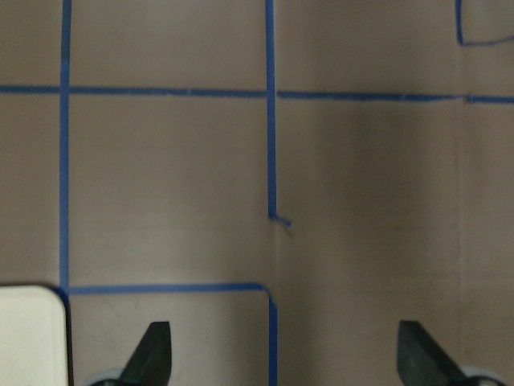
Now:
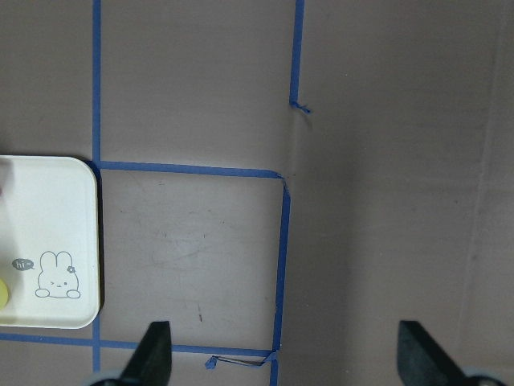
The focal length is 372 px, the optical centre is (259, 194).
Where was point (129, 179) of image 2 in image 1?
[102, 304]
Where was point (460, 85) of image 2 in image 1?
[431, 187]
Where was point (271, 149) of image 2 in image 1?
[253, 260]
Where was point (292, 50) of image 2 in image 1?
[268, 162]
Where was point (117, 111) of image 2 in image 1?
[88, 232]
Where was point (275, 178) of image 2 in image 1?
[259, 290]
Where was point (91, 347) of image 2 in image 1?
out of view
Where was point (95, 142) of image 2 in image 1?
[64, 267]
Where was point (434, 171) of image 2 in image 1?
[416, 271]
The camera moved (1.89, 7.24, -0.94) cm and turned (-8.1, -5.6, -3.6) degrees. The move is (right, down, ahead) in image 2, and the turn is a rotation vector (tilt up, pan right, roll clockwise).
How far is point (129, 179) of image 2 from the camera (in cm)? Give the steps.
In image 1: (102, 304)
Lens distortion: small
Without the rotation = (102, 304) rotated by (8.1, 5.6, 3.6) degrees = (143, 238)
Parallax in y = 238 − 179 = 59 px
Pixels from centre = 238 − 194 = 44 px
Depth = (focal length × move down − pixels from centre × move ahead) / parallax = (372 × 7.24 − 44 × (-0.94)) / 59 = (2693.28 − (-41.36)) / 59 = 2734.64 / 59 = 46.3 cm
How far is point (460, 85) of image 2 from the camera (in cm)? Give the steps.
In image 1: (431, 187)
Lens distortion: small
Without the rotation = (431, 187) rotated by (8.1, 5.6, 3.6) degrees = (481, 145)
Parallax in y = 145 − 85 = 60 px
Pixels from centre = 145 − 194 = -49 px
Depth = (focal length × move down − pixels from centre × move ahead) / parallax = (372 × 7.24 − (-49) × (-0.94)) / 60 = (2693.28 − 46.06) / 60 = 2647.22 / 60 = 44.1 cm
